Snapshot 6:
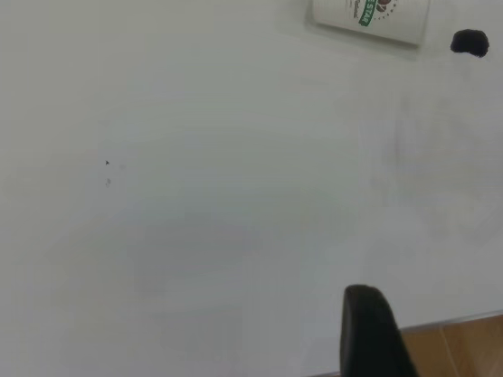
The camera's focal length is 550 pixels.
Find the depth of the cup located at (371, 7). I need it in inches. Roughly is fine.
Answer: 22 inches.
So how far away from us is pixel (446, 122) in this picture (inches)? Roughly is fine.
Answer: 22 inches.
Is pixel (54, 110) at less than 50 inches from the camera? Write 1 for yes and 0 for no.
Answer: 1
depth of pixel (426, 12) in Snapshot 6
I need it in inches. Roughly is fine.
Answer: 21 inches.
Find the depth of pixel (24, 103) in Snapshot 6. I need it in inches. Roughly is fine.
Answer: 23 inches.
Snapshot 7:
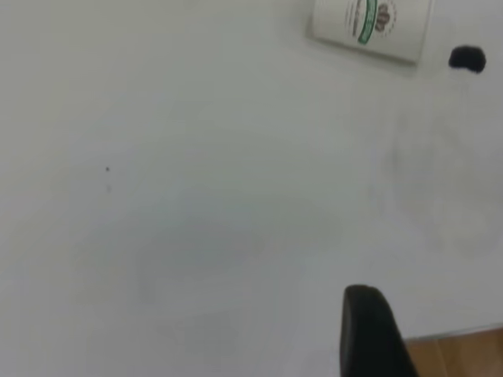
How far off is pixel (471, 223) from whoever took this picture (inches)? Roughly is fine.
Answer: 21 inches.
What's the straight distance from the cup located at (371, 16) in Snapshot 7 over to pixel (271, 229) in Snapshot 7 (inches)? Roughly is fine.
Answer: 10 inches.
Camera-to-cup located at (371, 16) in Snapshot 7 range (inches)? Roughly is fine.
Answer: 23 inches.
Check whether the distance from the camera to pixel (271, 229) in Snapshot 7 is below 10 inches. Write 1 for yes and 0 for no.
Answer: 0
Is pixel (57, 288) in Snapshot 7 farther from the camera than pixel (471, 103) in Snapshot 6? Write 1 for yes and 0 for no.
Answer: 0
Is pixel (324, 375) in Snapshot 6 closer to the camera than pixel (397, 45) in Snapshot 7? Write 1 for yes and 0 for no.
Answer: 1
